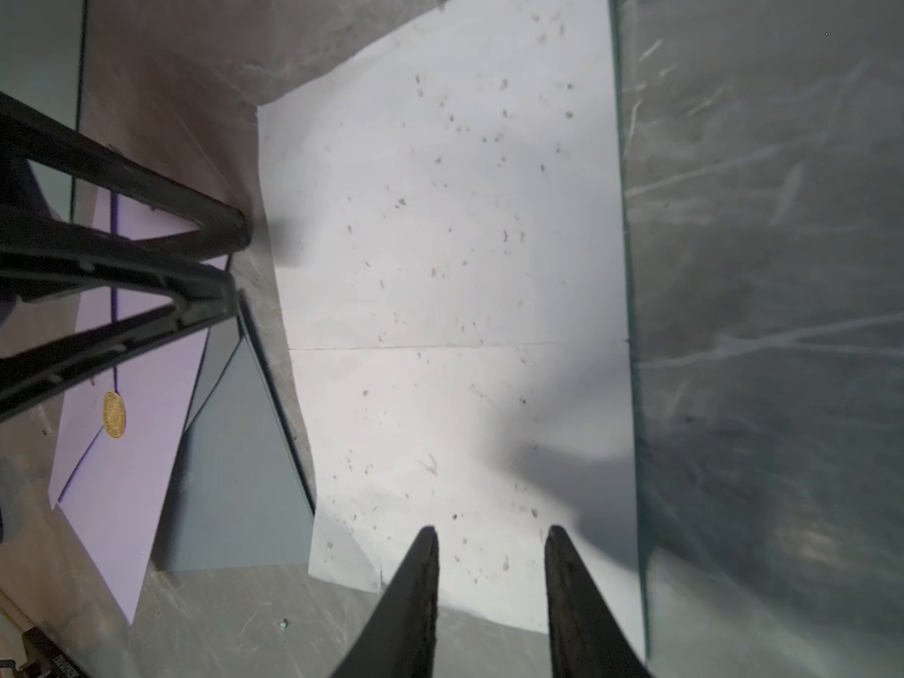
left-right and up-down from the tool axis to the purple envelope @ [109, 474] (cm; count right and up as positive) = (-21.6, -7.5)
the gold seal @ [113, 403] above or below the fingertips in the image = above
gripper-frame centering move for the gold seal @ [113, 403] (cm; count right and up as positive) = (-20.5, -3.6)
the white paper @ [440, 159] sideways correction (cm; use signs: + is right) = -1.6
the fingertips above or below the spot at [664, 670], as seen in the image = above
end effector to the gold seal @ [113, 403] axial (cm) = 10.2
